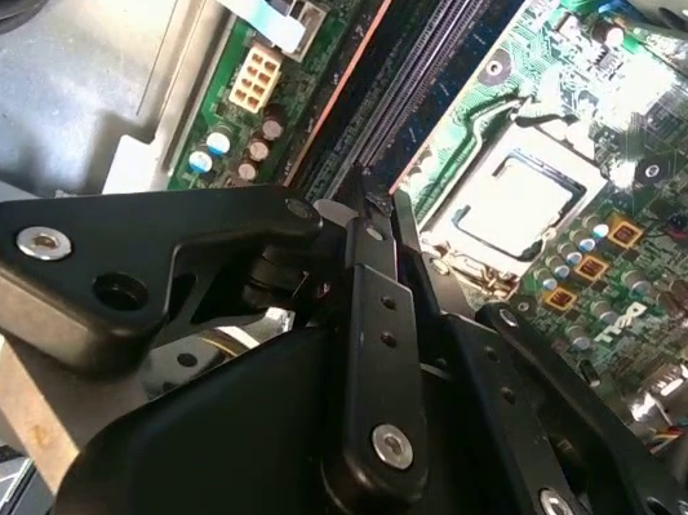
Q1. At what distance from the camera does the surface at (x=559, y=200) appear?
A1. I'd say 19.0cm.

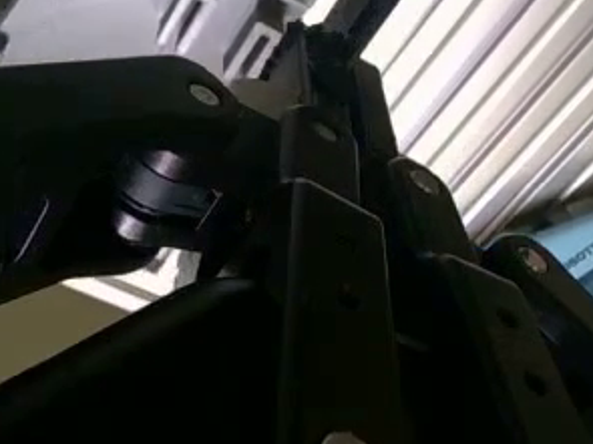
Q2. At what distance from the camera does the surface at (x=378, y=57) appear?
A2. I'd say 40.5cm.

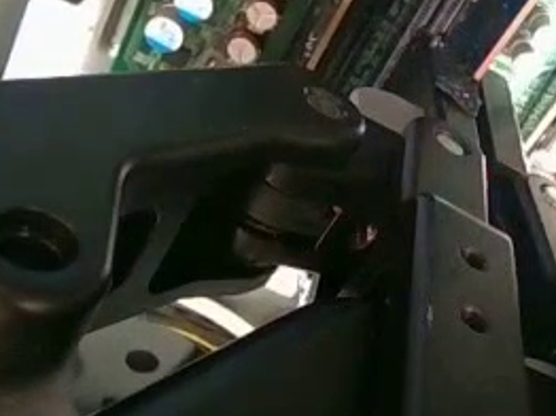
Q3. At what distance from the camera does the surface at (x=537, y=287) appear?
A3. I'd say 10.5cm.

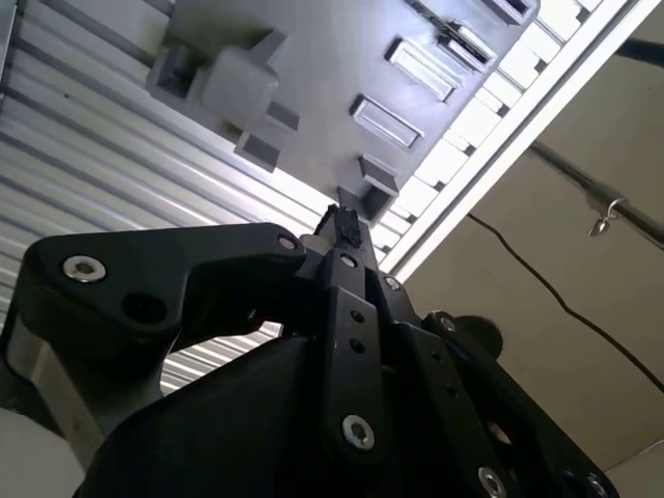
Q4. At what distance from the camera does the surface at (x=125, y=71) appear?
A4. I'd say 30.6cm.

